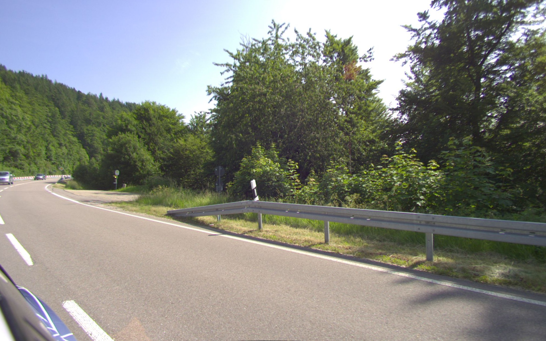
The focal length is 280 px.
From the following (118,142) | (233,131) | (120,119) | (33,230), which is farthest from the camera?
(120,119)

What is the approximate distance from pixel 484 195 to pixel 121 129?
55851mm

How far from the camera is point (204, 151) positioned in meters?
51.6

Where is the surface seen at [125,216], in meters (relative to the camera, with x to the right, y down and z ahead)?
(-5.43, 1.72, 10.75)

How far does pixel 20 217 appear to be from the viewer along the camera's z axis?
1034 cm

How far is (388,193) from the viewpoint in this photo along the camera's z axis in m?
8.19

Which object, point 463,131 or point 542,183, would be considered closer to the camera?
point 542,183

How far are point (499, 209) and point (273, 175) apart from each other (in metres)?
6.66

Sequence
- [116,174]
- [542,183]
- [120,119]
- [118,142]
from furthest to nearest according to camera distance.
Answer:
[120,119] > [118,142] > [116,174] > [542,183]

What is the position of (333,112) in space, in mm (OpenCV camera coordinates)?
(4703, -4063, 20689)

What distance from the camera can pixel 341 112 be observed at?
1859 cm

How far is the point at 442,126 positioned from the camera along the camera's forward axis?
16.9 metres

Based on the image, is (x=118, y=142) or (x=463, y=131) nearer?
(x=463, y=131)

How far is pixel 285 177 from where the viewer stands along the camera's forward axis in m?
10.7

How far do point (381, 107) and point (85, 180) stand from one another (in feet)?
167

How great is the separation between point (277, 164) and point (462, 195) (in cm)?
674

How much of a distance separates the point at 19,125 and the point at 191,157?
168 feet

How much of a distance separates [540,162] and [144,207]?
1850 centimetres

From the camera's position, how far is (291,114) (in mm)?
20655

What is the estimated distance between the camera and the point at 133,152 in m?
42.8

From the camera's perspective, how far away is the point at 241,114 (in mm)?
23888

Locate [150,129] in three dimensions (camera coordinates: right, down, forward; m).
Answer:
(-21.45, -7.04, 51.34)

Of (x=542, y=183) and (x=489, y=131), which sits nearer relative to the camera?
(x=542, y=183)
